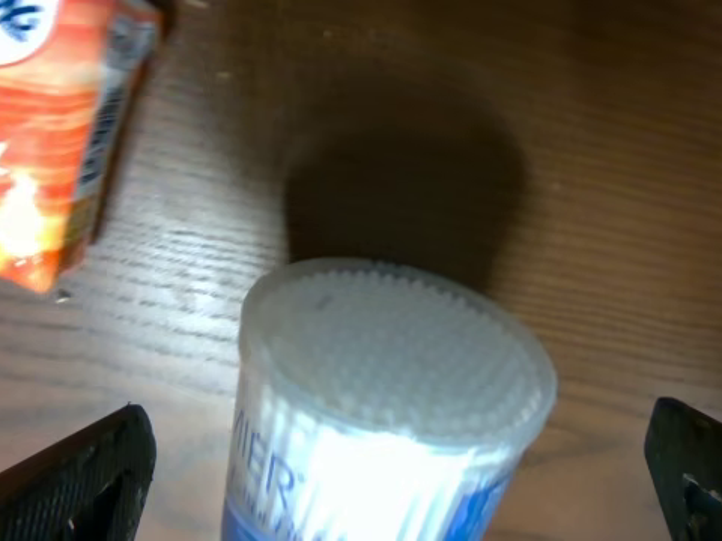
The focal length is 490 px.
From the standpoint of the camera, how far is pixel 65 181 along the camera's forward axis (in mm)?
117

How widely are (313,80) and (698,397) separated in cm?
20.4

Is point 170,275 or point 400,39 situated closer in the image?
point 400,39

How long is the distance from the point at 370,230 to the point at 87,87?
83 mm

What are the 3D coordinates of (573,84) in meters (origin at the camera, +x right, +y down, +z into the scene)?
(0.065, -0.057, 0.144)

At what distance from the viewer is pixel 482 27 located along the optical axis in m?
0.136

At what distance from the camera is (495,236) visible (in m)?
0.162

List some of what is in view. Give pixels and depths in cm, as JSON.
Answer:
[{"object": "orange printed packet", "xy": [18, 136], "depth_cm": 11.0}, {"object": "brown wooden table", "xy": [697, 179], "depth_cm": 16.0}]

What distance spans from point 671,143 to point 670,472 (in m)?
0.117

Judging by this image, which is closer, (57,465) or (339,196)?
(57,465)

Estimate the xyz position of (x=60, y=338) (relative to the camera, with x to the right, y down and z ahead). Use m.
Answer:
(-0.096, 0.022, 0.162)

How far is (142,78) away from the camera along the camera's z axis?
0.133 m

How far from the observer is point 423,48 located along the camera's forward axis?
13.7 centimetres

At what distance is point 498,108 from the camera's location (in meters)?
0.145

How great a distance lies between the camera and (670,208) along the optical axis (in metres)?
0.164

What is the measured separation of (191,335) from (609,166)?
15.0 centimetres

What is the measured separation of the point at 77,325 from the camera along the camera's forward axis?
16.1 cm

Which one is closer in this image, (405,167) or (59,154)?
(59,154)
